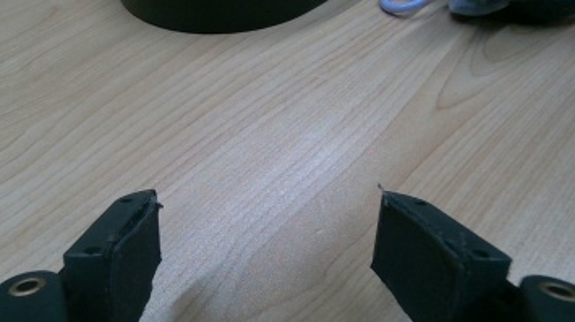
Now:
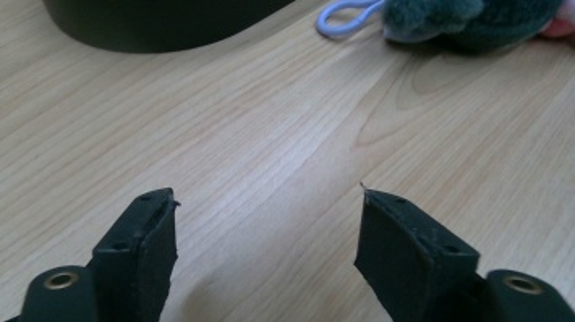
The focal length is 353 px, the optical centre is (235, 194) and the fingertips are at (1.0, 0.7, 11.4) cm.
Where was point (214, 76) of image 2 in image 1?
[289, 52]
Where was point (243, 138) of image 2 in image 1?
[325, 105]
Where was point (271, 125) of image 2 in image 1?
[351, 93]
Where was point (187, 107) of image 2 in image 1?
[267, 79]
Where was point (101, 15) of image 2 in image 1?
out of view
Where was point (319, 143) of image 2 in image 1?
[401, 106]
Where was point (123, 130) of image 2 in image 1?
[210, 100]
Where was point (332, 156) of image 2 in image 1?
[416, 118]
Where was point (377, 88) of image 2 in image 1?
[450, 57]
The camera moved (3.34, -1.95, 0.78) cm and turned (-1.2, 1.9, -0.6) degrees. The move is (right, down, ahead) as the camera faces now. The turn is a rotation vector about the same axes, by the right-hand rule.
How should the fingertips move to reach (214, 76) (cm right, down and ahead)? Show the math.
Match in image 1: (289, 52)
Lens distortion: small
Without the rotation = (289, 52) rotated by (1.2, -1.9, 0.6) degrees = (279, 45)
Shift in x = 279 - 214 = 65 px
Pixels from centre = 279 - 235 = 44 px
Depth = (focal length · move right - pixels from centre · move ahead) / shift = (353 · 3.34 - 44 · 0.78) / 65 = (1179.02 - 34.32) / 65 = 1144.7 / 65 = 17.6 cm
Right of the camera = (x - centre x) · depth / focal length = (214 - 235) · 17.6 / 353 = -1.0 cm
Down from the camera = (y - centre y) · depth / focal length = (76 - 194) · 17.6 / 353 = -5.9 cm
Offset = (right, down, depth) - fingertips = (-1.0, -5.9, 17.6) - (1.0, 0.7, 11.4) = (-2.0, -6.6, 6.2) cm
Would closing now pinch that exact spot? no
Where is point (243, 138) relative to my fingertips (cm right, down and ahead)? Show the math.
Match in image 1: (325, 105)
Lens distortion: small
Without the rotation = (325, 105) rotated by (1.2, -1.9, 0.6) degrees = (314, 99)
Shift in x = 314 - 243 = 71 px
Pixels from centre = 314 - 235 = 79 px
Depth = (focal length · move right - pixels from centre · move ahead) / shift = (353 · 3.34 - 79 · 0.78) / 71 = (1179.02 - 61.62) / 71 = 1117.4 / 71 = 15.7 cm
Right of the camera = (x - centre x) · depth / focal length = (243 - 235) · 15.7 / 353 = 0.4 cm
Down from the camera = (y - centre y) · depth / focal length = (138 - 194) · 15.7 / 353 = -2.5 cm
Offset = (right, down, depth) - fingertips = (0.4, -2.5, 15.7) - (1.0, 0.7, 11.4) = (-0.6, -3.2, 4.3) cm
Would closing now pinch that exact spot? no
